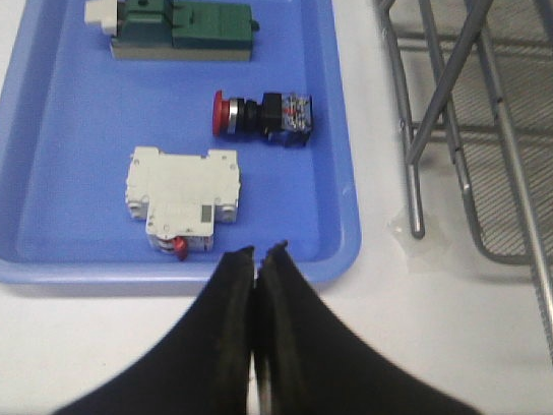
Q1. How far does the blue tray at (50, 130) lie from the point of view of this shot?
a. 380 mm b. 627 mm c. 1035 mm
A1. a

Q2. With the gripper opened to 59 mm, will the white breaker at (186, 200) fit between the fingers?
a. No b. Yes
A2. a

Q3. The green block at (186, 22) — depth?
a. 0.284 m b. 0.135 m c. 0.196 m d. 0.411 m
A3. d

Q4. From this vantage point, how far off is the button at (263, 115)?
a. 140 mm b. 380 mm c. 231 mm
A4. b

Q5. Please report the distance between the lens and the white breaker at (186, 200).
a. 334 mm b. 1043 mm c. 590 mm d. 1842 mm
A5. a

